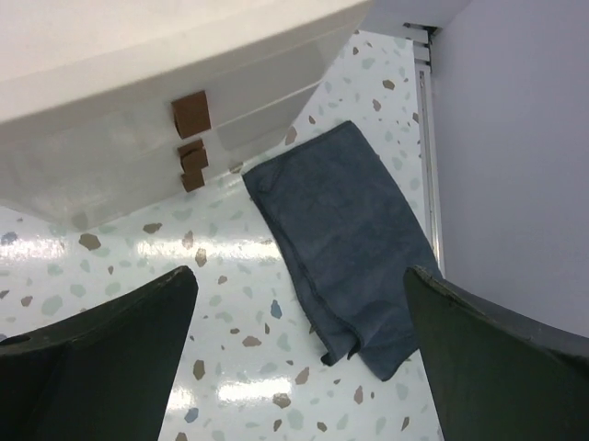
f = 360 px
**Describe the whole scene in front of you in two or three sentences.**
I'm looking down at a glossy white surface speckled with brown and grey-green flecks, with bright light reflecting off it. A dark grey cloth lies rumpled on it, with a pale box-like object bearing small brown patches at the upper left and a plain grey panel on the right. My two dark gripper fingers reach in from the bottom corners.

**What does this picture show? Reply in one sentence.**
It shows a dark grey cloth lying on a speckled, terrazzo-patterned surface between a white box-like object and a plain grey panel, with two dark gripper fingers at the bottom of the view.

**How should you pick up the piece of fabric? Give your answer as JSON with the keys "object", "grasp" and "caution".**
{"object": "dark grey cloth", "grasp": "pinch a raised fold or a loose edge between the two fingers and lift slowly", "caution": "avoid pressing the fingertips hard into the surface underneath"}

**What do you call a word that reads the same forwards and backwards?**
A word that reads the same in both directions is called a palindrome.

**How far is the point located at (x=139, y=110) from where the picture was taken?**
The estimated depth of the point located at (x=139, y=110) from the camera is 18.9 cm.

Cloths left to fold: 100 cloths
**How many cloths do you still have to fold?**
I still have 100 cloths to fold.

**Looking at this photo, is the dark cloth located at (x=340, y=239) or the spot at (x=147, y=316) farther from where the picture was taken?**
In terms of distance to the camera, between the dark cloth located at (x=340, y=239) and the spot at (x=147, y=316) the larger belongs to the dark cloth located at (x=340, y=239).

